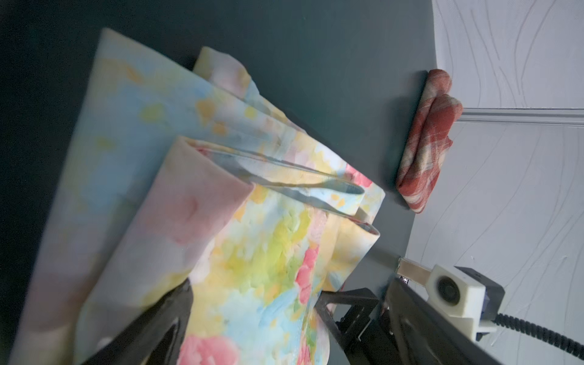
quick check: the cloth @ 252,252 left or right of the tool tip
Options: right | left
left
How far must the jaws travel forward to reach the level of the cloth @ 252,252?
2.0 centimeters
